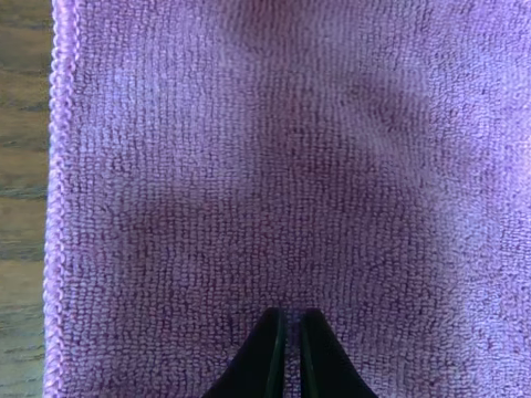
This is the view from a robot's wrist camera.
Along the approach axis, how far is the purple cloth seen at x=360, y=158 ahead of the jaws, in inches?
about 1.0 in
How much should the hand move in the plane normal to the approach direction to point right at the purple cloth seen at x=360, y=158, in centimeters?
right 2.0 cm; up 3.8 cm
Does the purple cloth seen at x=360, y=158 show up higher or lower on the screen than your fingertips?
higher
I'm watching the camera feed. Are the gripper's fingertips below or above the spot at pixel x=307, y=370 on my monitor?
above
